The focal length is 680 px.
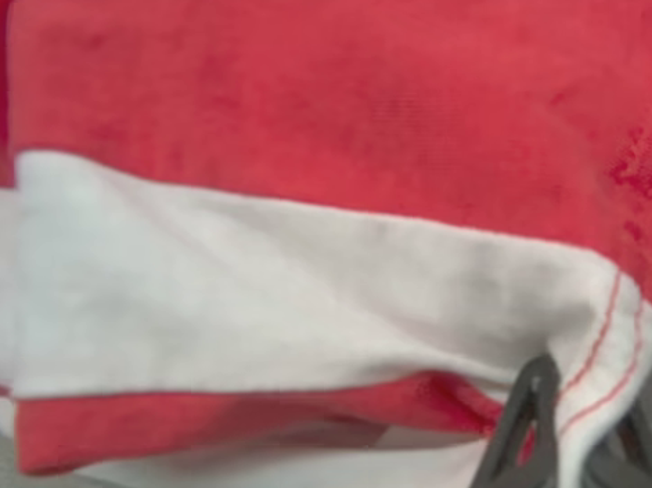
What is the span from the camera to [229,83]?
0.366ft

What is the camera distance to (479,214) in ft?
0.30

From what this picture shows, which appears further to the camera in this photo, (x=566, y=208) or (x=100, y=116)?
(x=100, y=116)

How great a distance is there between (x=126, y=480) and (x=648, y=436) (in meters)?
0.10

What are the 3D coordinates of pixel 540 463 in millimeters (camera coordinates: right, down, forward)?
(24, 25, 74)

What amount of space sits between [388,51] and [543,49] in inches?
0.89

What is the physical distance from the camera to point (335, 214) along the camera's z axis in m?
0.10

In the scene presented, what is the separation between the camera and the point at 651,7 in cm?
9.8

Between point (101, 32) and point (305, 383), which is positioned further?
point (101, 32)

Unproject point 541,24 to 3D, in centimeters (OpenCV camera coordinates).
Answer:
(3.1, -3.3, 10.1)

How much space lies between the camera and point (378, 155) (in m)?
0.10

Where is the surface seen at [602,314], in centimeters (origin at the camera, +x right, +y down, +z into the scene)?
(3.4, 0.9, 8.2)

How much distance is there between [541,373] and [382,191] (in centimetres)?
3.4

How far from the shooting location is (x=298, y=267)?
0.339 ft

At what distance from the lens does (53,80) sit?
0.389 feet

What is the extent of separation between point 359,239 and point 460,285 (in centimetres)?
1.6

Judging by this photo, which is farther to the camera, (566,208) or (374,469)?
(374,469)

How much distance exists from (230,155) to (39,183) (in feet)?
0.09

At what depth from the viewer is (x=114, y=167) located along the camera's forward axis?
113 millimetres

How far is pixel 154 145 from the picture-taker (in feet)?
0.37
